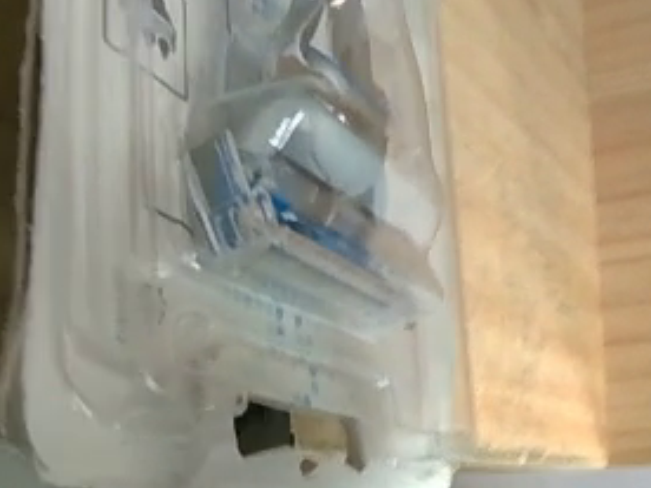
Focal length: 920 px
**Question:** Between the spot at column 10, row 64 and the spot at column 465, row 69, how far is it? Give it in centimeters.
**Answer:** 15.1 cm.

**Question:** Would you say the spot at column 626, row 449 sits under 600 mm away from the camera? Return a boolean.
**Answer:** True

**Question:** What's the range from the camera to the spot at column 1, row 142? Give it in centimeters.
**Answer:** 11.6 cm.

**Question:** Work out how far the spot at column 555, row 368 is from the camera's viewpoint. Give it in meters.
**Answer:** 0.279 m.

